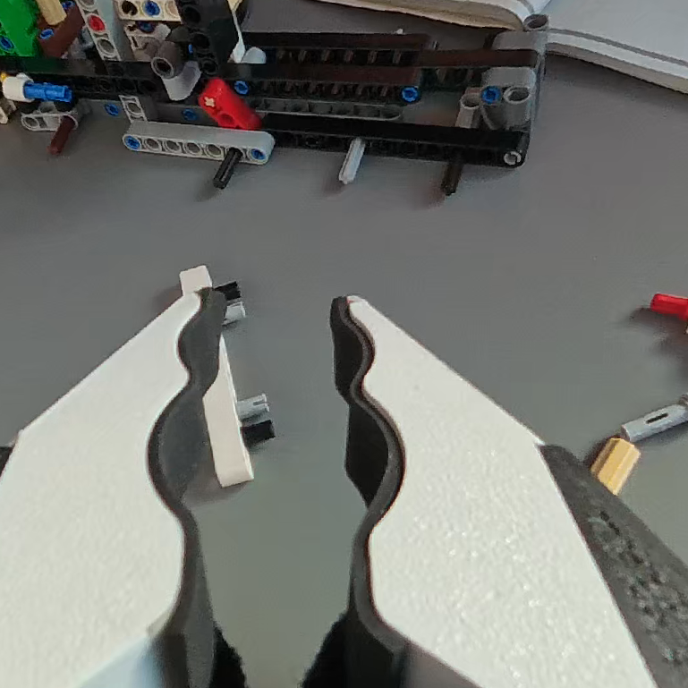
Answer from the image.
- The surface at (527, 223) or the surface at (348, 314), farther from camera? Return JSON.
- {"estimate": "surface at (527, 223)"}
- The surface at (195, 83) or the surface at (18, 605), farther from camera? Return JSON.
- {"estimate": "surface at (195, 83)"}
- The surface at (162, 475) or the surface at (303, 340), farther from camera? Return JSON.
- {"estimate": "surface at (303, 340)"}
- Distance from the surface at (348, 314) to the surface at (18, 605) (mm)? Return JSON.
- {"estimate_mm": 74}
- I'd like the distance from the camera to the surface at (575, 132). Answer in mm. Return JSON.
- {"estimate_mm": 233}
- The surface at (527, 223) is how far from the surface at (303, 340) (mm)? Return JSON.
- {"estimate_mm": 74}
